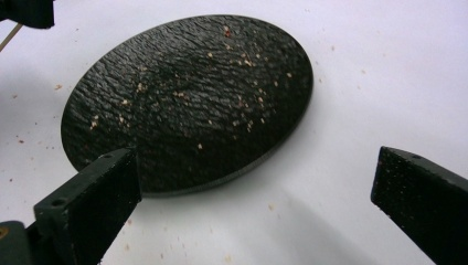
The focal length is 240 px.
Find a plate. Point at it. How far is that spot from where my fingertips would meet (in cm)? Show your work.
Where the fingertips would meet: at (252, 150), depth ≈ 11.2 cm
Plate: at (189, 93), depth ≈ 21.4 cm
Ahead = object depth − fingertip depth = 21.4 − 11.2 = 10.2 cm
Right of the fingertips ≈ -4.8 cm
Down from the fingertips ≈ -4.4 cm
Straight-line distance = √(ahead² + right² + down²) = √(10.2² + (-4.8)² + (-4.4)²) = 12.1 cm
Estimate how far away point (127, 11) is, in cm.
35.7
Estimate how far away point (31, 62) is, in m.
0.307
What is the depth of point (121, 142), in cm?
18.4
